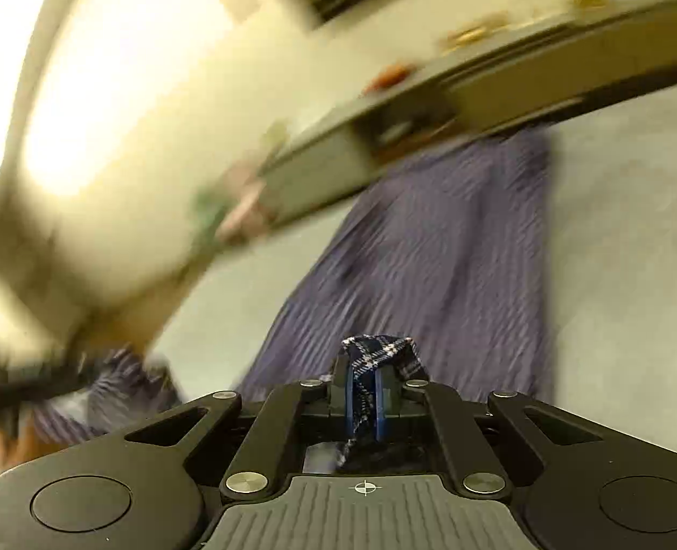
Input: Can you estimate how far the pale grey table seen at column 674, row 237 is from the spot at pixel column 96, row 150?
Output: 3.35m
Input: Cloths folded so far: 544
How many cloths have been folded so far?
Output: 544 cloths
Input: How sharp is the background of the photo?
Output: Quite blurry
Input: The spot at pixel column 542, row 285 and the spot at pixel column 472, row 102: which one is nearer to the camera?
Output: the spot at pixel column 542, row 285
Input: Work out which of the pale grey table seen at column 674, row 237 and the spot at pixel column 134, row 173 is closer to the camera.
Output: the pale grey table seen at column 674, row 237
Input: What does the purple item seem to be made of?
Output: Ribbed or textured fabric
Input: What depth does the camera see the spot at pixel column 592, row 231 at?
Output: 0.31m
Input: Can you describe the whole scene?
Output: A dark gripper holds a piece of dark plaid cloth above a pale surface where a purple ribbed cloth is laid out. Behind it is a long, low shelf or cabinet with a few blurry objects on it. A bright glow lights the wall on the left, and another dark device holding some fabric shows at the left edge.
